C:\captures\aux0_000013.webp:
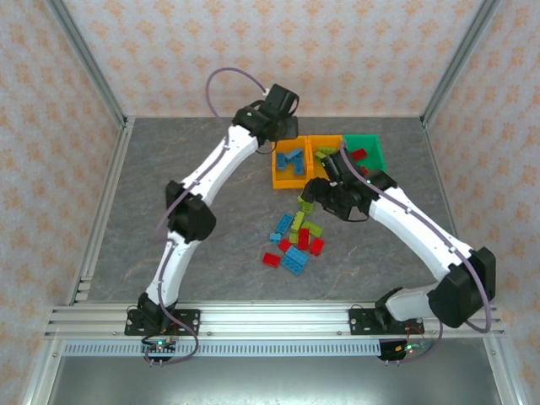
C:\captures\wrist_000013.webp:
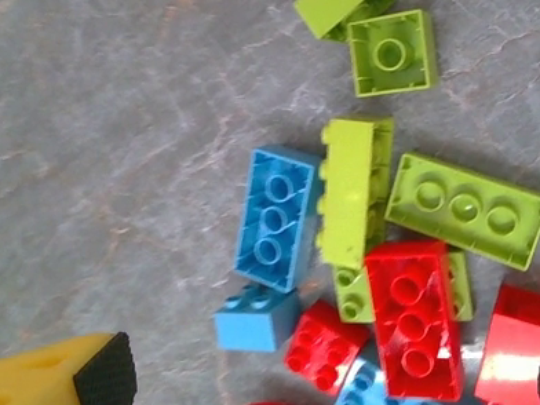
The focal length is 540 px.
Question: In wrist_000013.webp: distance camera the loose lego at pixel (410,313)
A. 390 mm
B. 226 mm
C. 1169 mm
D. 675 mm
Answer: B.

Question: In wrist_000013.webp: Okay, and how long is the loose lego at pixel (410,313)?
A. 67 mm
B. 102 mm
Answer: A.

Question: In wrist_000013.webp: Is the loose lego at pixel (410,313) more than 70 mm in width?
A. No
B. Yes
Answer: A.

